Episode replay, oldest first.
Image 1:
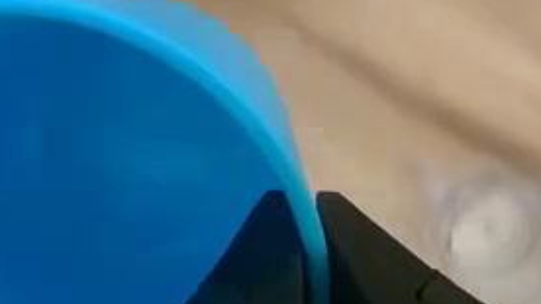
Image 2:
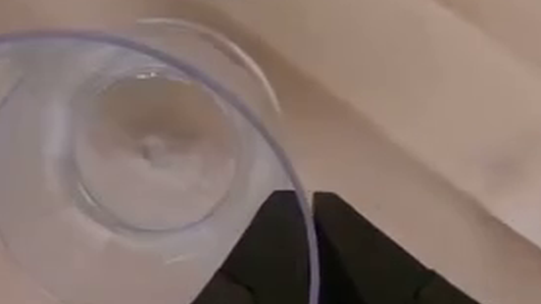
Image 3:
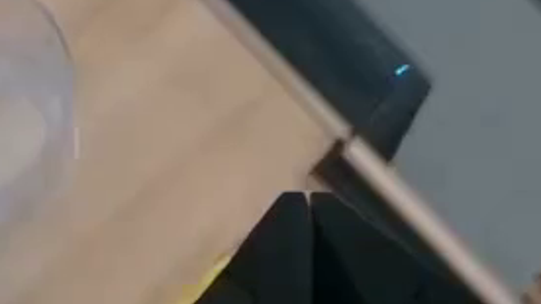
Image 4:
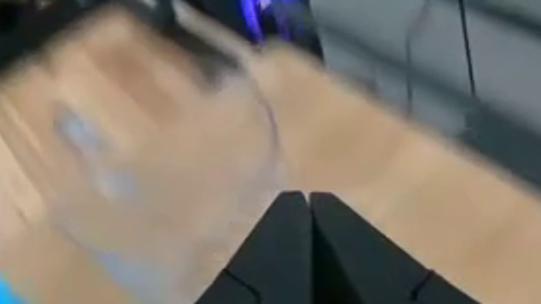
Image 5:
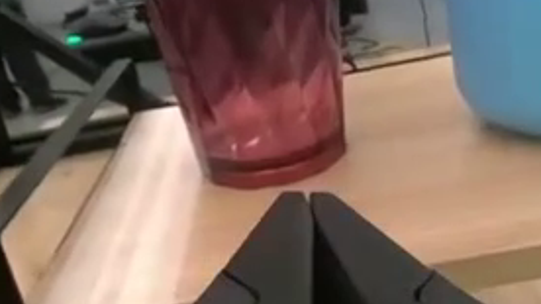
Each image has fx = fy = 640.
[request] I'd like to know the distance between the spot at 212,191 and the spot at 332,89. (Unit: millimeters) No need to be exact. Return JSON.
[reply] {"value_mm": 62}
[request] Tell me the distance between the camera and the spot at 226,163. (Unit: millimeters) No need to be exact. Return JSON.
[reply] {"value_mm": 251}
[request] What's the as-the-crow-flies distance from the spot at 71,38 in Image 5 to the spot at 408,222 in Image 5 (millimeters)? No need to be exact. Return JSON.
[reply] {"value_mm": 1074}
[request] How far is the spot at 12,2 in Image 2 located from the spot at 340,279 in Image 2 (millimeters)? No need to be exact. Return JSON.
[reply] {"value_mm": 151}
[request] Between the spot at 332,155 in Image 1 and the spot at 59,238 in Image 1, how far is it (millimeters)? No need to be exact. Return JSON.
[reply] {"value_mm": 208}
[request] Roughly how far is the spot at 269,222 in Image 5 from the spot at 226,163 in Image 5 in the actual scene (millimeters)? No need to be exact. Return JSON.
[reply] {"value_mm": 159}
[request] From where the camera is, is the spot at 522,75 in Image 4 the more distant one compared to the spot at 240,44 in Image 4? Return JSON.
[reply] {"value": true}
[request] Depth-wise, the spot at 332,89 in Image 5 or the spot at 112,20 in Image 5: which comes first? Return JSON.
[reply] {"value": "spot at 332,89 in Image 5"}
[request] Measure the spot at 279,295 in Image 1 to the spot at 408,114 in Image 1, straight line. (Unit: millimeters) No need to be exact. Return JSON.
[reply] {"value_mm": 272}
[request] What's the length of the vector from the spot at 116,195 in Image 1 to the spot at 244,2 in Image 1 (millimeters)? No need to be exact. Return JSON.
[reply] {"value_mm": 208}
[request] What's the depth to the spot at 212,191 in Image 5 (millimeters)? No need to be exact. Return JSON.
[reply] {"value_mm": 255}
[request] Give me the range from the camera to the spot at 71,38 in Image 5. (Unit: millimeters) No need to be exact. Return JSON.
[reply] {"value_mm": 1168}
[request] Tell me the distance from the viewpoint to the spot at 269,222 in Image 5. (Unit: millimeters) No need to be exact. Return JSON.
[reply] {"value_mm": 92}
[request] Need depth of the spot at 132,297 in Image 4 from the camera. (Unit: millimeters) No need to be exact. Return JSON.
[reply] {"value_mm": 271}
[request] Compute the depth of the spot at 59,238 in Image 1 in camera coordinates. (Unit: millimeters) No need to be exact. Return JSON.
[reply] {"value_mm": 145}
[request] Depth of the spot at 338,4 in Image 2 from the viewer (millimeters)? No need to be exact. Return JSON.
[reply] {"value_mm": 194}
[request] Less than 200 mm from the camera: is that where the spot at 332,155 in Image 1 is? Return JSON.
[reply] {"value": false}
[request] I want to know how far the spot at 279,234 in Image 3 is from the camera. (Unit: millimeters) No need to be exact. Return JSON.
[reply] {"value_mm": 88}
